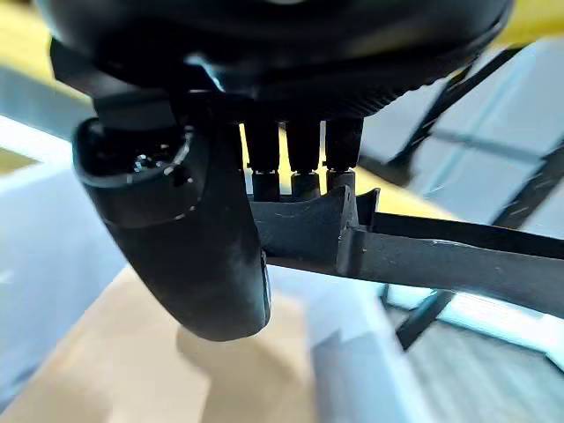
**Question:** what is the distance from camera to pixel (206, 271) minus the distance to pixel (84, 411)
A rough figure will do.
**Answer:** Around -0.12 m

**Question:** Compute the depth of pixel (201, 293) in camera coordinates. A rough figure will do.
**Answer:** Around 0.07 m

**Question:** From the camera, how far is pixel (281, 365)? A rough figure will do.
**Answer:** Around 0.27 m

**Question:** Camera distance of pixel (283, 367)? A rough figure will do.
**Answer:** Around 0.27 m

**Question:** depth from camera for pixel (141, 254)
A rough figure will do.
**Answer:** Around 0.06 m

